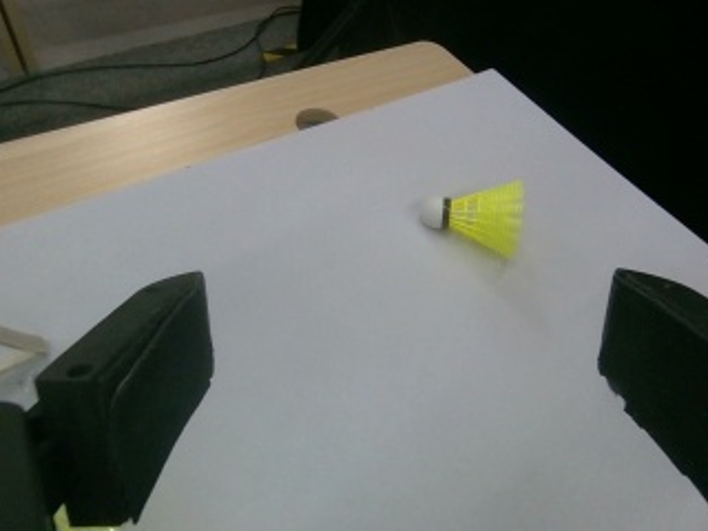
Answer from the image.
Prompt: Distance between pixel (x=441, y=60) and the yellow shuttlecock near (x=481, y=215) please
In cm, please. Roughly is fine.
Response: 32 centimetres.

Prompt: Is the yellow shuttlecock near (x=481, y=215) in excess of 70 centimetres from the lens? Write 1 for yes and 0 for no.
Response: 0

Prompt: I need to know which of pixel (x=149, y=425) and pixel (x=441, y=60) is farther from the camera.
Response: Pixel (x=441, y=60).

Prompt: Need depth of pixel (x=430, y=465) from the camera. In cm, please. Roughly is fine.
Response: 30 centimetres.

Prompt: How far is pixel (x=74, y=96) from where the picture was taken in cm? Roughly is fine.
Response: 135 centimetres.

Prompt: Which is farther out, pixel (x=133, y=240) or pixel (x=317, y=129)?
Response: Pixel (x=317, y=129).

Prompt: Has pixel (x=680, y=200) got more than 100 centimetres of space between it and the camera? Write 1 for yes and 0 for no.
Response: 0

